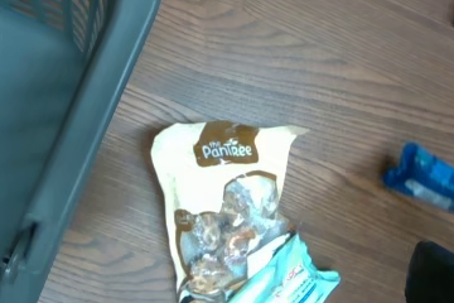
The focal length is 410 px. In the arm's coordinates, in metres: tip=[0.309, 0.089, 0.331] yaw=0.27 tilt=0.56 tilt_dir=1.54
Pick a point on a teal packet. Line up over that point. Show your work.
Teal packet: at (278, 299)
Going straight down, the gripper lands at: (125, 175)
Gap right in the image ≈ 0.153 m
Gap up in the image ≈ -0.122 m
Image right, in the arm's axes = (cos(yaw), sin(yaw)) = (cos(0.27), sin(0.27)) = (0.964, 0.267)
Image up, in the arm's axes = (-sin(yaw), cos(yaw)) = (-0.267, 0.964)
Move = gap right * image right + gap up * image up = 0.153 * (0.964, 0.267) + (-0.122) * (-0.267, 0.964) = (0.180, -0.077) m
Target = tip + move = (0.309, 0.089) + (0.180, -0.077) = (0.489, 0.012) m
Distance to move = sqrt(0.180^2 + (-0.077)^2) = 0.196 m
Lined up before the move (within 0.02 m)? 0.196 >= 0.02, so no
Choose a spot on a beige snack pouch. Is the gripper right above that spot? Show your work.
Beige snack pouch: at (218, 159)
Going straight down, the gripper lands at: (125, 175)
Gap right in the image ≈ 0.088 m
Gap up in the image ≈ 0.018 m
Image right, in the arm's axes = (cos(yaw), sin(yaw)) = (cos(0.27), sin(0.27)) = (0.964, 0.267)
Image up, in the arm's axes = (-sin(yaw), cos(yaw)) = (-0.267, 0.964)
Move = gap right * image right + gap up * image up = 0.088 * (0.964, 0.267) + 0.018 * (-0.267, 0.964) = (0.080, 0.041) m
Target = tip + move = (0.309, 0.089) + (0.080, 0.041) = (0.389, 0.130) m
Distance to move = sqrt(0.080^2 + 0.041^2) = 0.090 m
Lined up (within 0.02 m)? 0.090 >= 0.02, so no
